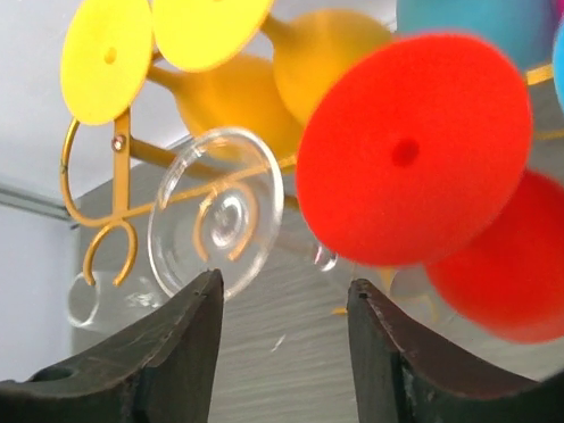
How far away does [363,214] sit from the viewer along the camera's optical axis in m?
0.151

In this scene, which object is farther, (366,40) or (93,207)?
(93,207)

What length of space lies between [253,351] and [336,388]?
0.396 ft

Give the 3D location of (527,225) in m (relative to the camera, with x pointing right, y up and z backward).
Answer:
(0.099, -0.006, -0.195)

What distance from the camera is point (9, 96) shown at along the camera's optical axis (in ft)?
2.165

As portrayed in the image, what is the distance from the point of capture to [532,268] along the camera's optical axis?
0.200 meters

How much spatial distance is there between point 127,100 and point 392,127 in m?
0.148

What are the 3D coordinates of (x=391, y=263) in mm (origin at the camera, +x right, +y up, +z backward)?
(32, -15, -140)

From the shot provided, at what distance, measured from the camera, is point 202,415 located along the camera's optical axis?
0.397ft

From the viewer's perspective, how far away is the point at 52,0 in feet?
1.744

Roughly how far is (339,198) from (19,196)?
2.891 feet

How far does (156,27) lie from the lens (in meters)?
0.234

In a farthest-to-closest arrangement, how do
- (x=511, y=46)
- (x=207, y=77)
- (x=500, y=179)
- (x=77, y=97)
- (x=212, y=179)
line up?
(x=207, y=77)
(x=77, y=97)
(x=511, y=46)
(x=212, y=179)
(x=500, y=179)

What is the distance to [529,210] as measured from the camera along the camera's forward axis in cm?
19.7

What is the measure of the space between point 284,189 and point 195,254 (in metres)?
0.045

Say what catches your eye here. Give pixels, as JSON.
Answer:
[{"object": "red glass", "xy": [411, 151]}, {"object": "hanging clear wine glass", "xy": [217, 225]}]

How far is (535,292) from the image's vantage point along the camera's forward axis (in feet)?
0.676

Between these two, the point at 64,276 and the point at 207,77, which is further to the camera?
the point at 64,276
